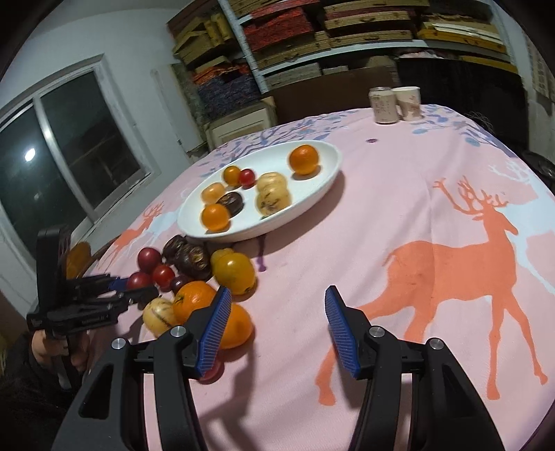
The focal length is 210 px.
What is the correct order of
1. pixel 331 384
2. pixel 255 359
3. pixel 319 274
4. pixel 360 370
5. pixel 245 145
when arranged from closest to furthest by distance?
1. pixel 360 370
2. pixel 331 384
3. pixel 255 359
4. pixel 319 274
5. pixel 245 145

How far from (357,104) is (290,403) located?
1.454 meters

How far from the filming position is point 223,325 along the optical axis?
102mm

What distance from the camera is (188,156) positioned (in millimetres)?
1550

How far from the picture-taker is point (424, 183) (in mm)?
208

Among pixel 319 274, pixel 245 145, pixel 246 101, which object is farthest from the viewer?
pixel 246 101

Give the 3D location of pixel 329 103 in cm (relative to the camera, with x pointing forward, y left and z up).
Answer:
(116.7, -32.9, 86.4)

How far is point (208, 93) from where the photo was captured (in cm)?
147.2

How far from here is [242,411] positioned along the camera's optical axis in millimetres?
104

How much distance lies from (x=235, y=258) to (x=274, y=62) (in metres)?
1.504

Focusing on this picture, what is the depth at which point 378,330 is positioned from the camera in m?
0.075

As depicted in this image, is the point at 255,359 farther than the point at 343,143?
No

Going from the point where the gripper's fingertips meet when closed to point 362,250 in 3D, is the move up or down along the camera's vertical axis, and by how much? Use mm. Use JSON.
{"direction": "up", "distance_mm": 24}

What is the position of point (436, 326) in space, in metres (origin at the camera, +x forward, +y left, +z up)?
(0.105, -0.106, -0.060)

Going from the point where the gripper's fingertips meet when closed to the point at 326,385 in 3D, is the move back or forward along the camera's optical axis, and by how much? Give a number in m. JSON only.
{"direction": "back", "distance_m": 0.026}

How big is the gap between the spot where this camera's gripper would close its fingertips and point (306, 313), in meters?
0.037

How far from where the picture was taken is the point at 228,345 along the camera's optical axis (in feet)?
0.438

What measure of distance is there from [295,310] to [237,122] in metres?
1.611

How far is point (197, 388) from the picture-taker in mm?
126

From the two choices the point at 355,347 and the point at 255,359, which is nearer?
the point at 355,347

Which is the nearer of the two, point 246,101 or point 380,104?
point 380,104

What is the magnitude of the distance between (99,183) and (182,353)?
1565 millimetres

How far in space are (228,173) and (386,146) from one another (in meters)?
0.285

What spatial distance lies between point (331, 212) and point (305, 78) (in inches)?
54.98

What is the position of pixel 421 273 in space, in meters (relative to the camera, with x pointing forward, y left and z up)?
(0.134, -0.108, -0.028)

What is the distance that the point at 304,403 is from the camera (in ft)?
0.323

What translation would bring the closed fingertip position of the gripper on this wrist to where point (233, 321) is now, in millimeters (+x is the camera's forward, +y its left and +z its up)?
(9, 33, -22)
